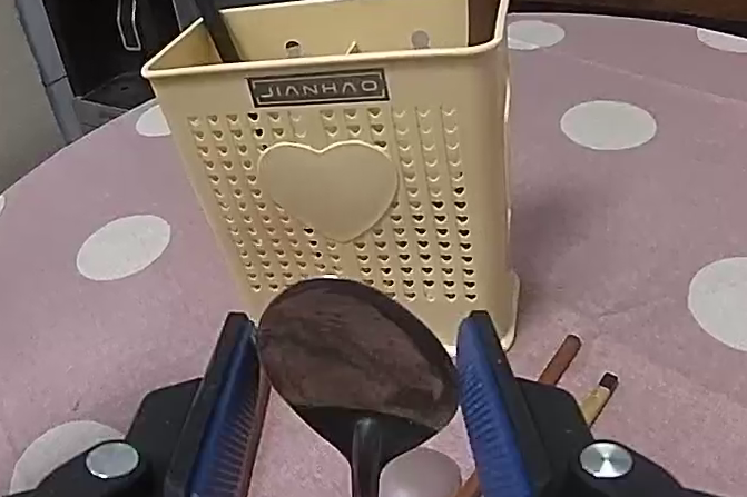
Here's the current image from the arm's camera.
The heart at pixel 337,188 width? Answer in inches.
2.2
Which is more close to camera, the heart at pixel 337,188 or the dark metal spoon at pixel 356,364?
dark metal spoon
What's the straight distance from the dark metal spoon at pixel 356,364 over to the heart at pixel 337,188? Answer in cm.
15.5
